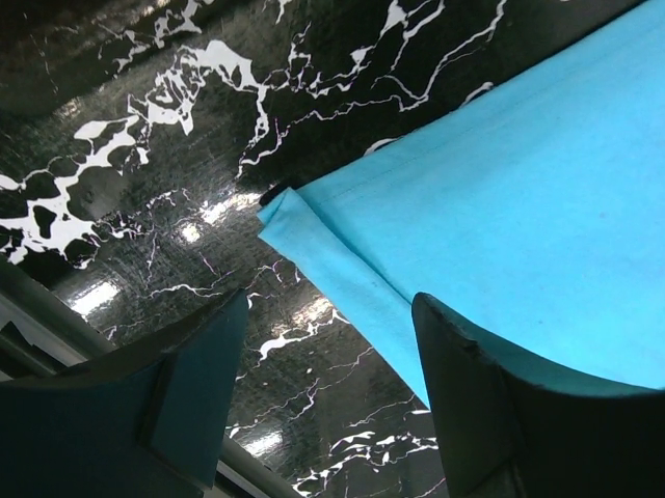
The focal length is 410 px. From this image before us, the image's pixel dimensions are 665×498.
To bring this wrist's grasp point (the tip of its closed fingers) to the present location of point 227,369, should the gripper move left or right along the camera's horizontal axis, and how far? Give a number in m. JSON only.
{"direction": "left", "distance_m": 0.031}

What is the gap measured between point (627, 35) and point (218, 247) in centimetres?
21.0

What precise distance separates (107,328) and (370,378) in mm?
162

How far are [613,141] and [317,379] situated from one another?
21.1 centimetres

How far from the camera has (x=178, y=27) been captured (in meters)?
0.160

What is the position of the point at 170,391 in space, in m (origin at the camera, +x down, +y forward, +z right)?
(0.029, 0.083, -0.034)

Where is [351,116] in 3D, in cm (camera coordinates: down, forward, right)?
(-6.1, 18.2, 0.8)

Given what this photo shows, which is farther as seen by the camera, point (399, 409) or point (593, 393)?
point (399, 409)

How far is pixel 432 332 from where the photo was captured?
0.419 ft

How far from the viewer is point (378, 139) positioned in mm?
189

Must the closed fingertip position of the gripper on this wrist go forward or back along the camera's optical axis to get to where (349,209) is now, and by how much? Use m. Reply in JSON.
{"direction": "forward", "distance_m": 0.050}

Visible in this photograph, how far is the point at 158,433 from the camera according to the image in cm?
7.8

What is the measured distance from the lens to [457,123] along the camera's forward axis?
0.184m

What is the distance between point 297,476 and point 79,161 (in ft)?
0.868

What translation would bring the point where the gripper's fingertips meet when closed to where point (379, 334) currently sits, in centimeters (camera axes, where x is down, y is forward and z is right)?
(2.9, 8.8, 2.9)

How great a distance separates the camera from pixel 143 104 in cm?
17.3

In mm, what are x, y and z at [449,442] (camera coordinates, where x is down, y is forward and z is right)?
(51, 108, 31)

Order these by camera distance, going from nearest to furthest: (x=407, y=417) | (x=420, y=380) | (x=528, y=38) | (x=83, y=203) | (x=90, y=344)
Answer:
(x=528, y=38) < (x=83, y=203) < (x=90, y=344) < (x=420, y=380) < (x=407, y=417)

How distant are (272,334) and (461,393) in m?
0.157

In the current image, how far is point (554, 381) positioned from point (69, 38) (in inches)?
7.92

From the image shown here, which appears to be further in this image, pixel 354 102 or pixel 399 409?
pixel 399 409

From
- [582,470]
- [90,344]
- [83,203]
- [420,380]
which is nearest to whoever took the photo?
[582,470]

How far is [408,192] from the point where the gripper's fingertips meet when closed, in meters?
0.080

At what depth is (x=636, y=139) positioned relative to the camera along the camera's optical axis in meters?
0.195

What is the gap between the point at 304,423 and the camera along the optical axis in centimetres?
28.1

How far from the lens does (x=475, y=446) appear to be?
89mm
